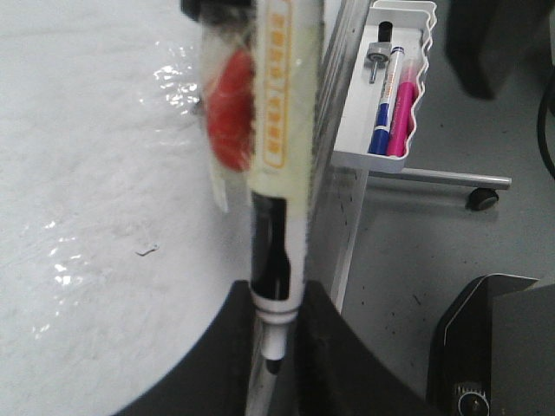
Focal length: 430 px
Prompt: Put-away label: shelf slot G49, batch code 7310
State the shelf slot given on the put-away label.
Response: The shelf slot is G49.

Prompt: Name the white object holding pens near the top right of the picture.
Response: A small tray

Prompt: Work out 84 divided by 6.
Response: 14

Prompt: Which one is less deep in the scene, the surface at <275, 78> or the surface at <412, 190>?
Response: the surface at <275, 78>

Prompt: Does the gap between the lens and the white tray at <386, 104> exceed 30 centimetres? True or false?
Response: true

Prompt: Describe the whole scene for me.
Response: A white pen-shaped object with a black band is seen close up in front of a glossy white board. A small white tray with a few pens in it sits beyond the board's edge, above a grey floor. Blurry dark shapes appear around the edges of the view.

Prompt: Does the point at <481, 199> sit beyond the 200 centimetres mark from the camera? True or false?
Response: false

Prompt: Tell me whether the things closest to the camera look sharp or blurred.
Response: The closest things, such as the dark shapes near the edges, look blurred.

